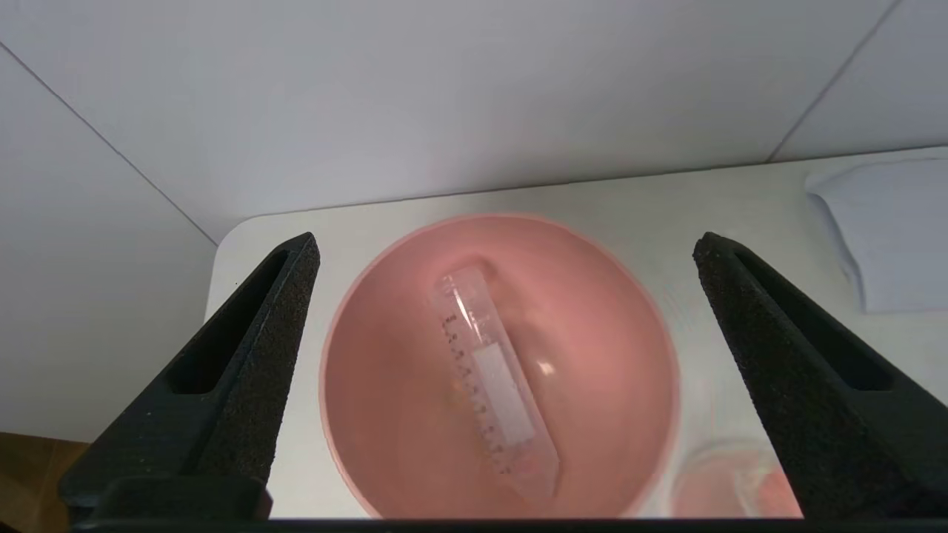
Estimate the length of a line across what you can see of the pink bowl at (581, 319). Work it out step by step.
Actual span ≈ 14.9 cm
Edge pixels: (322, 366), (676, 366)
Apparent span = 676 - 322 = 354 px
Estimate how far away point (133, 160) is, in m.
0.253
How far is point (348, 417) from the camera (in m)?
0.208
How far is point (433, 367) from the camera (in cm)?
26.2
